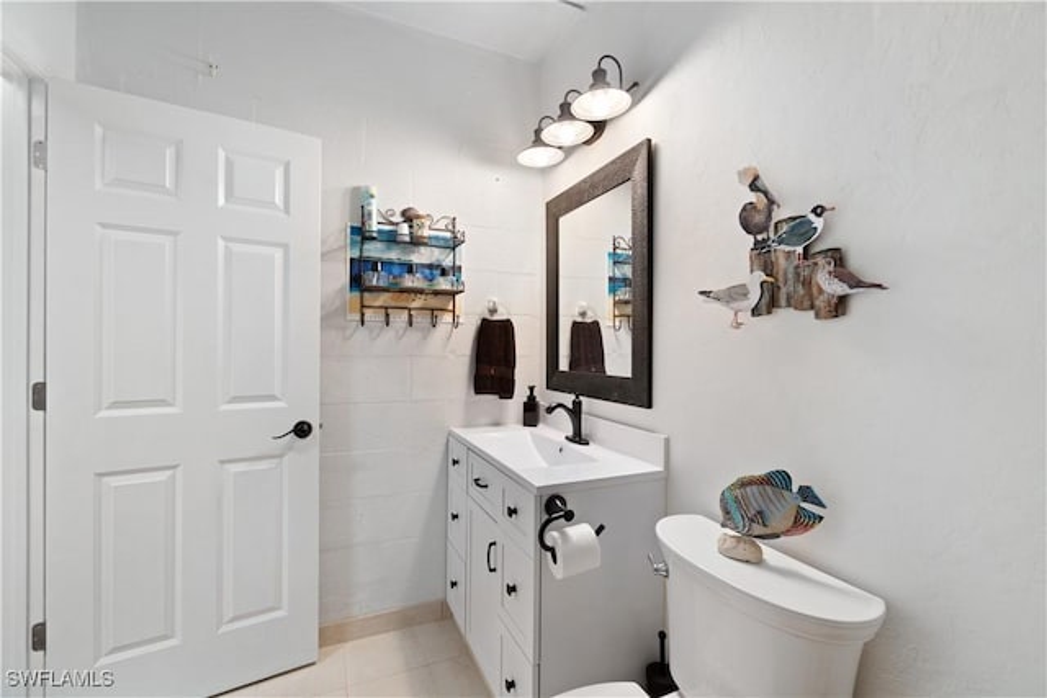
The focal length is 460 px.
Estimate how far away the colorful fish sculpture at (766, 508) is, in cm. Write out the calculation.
Edge pixels: (720, 522), (826, 506)
Physical size ≈ 22.8 cm
Apparent size = sqrt((826 - 720)^2 + (522 - 506)^2) = 107 px
Distance = focal length * physical size / apparent size = 460 * 22.8 / 107 = 98.0 cm
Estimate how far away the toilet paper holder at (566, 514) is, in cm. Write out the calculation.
Edge pixels: (545, 499), (599, 537)
Physical size ≈ 17.9 cm
Apparent size = sqrt((599 - 545)^2 + (537 - 499)^2) = 66 px
Distance = focal length * physical size / apparent size = 460 * 17.9 / 66 = 124.8 cm
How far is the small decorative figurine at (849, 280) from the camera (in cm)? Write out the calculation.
Edge pixels: (819, 260), (885, 290)
Physical size ≈ 15.2 cm
Apparent size = sqrt((885 - 819)^2 + (290 - 260)^2) = 72 px
Distance = focal length * physical size / apparent size = 460 * 15.2 / 72 = 97.1 cm
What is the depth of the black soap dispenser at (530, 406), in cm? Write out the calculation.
Edge pixels: (531, 385), (531, 427)
Physical size ≈ 19.9 cm
Apparent size = 427 - 385 = 42 px
Distance = focal length * physical size / apparent size = 460 * 19.9 / 42 = 218.0 cm
